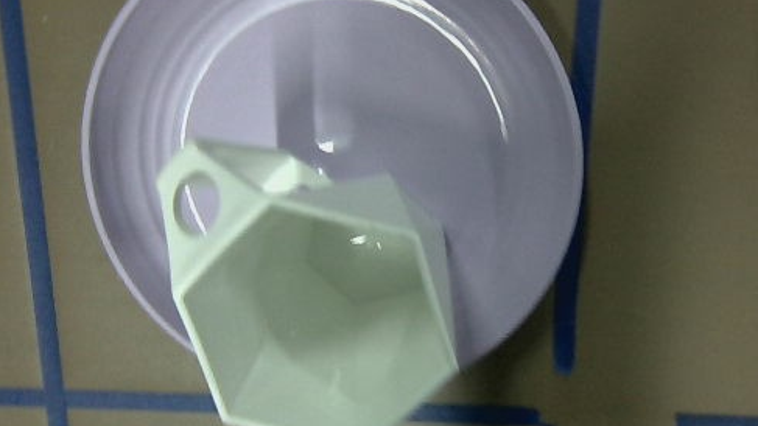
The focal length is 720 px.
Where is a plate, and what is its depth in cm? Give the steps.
Location: (341, 38)
Edge pixels: (85, 114), (580, 148)
Span in the image = sqrt((580 - 85)^2 + (148 - 114)^2) = 496 px
Physical span ≈ 20.4 cm
Depth = focal length * physical span / span in the image = 720 * 20.4 / 496 = 29.6 cm
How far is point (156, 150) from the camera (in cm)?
31.3
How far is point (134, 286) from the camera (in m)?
0.313
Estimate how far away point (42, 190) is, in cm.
32.8
